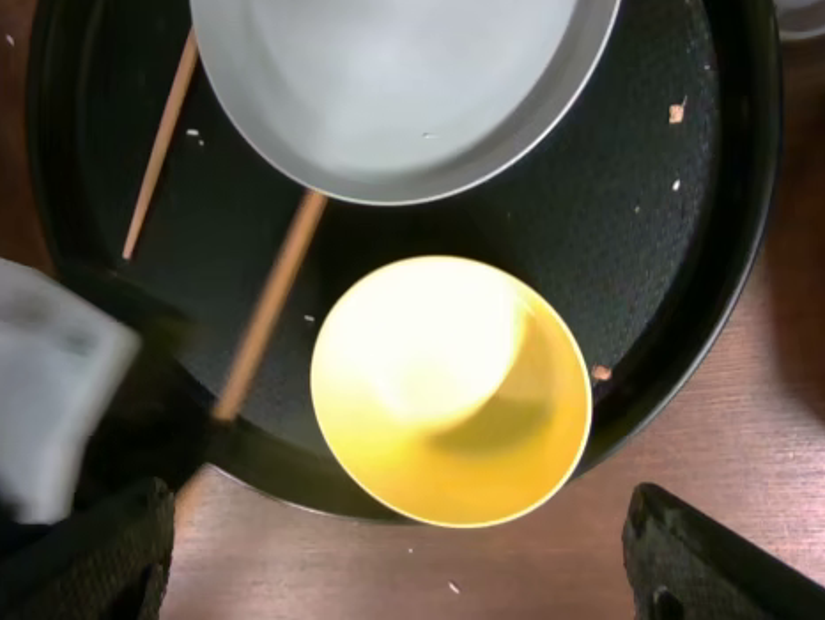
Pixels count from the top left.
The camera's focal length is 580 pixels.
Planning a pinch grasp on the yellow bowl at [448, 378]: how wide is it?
About 12.2 cm, judging by the image.
